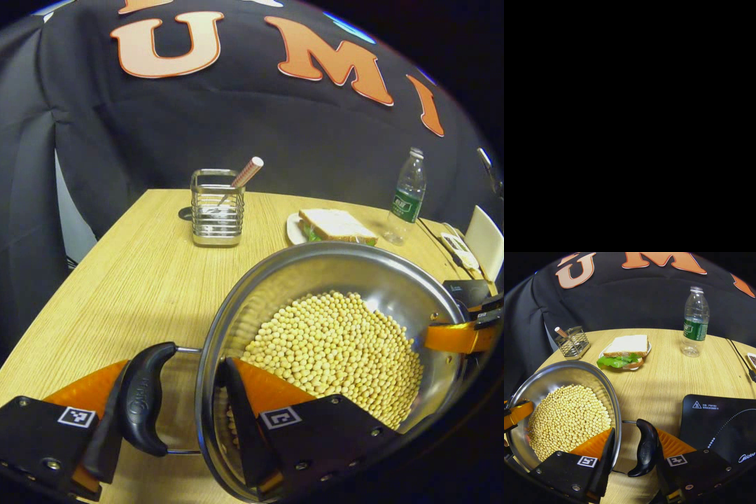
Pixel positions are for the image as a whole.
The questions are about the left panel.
How far is the point at (228, 233) from where the picture was taken? I need it in mm. Reply in plain English.
Maybe 278 millimetres.
Is the steel pot at (324, 269) or the point at (75, 356) the nearer one? Reply in plain English.
The closer one is the point at (75, 356).
Can you tell if the point at (222, 416) is closer to the camera than the point at (211, 206)?
Yes
Is the point at (294, 275) in excess of 300 millimetres from the lens?
No
Depth of the point at (221, 221) from the viewer? I need it in mm. Reply in plain English.
I'd estimate 272 millimetres.
For this image, determine the depth of the point at (255, 393). I need it in mm. Reply in plain English.
Approximately 89 millimetres.
Not the pixel distance, the real one: how far is the steel pot at (324, 269) from the point at (222, 416)? I need it in mm. Reply in plain English.
roughly 160 millimetres
